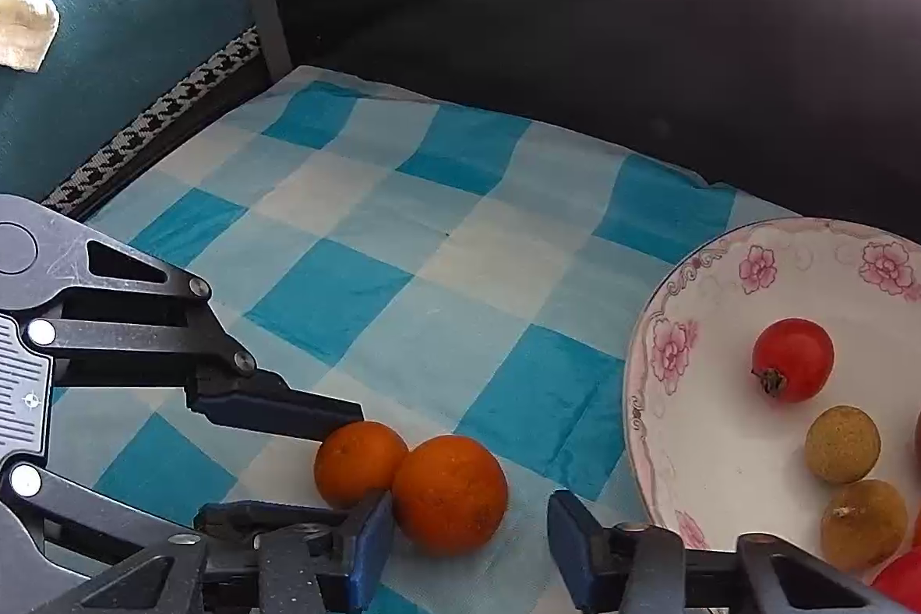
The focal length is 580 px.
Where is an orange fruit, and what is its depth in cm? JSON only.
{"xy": [451, 493], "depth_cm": 15.5}
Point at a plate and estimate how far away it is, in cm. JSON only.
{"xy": [715, 454], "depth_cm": 17.0}
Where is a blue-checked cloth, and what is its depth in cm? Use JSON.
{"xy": [446, 268], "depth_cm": 24.3}
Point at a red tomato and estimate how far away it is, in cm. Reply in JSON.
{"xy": [793, 352], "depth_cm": 16.6}
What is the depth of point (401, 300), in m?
0.235
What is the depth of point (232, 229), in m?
0.274
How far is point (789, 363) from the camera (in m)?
0.166
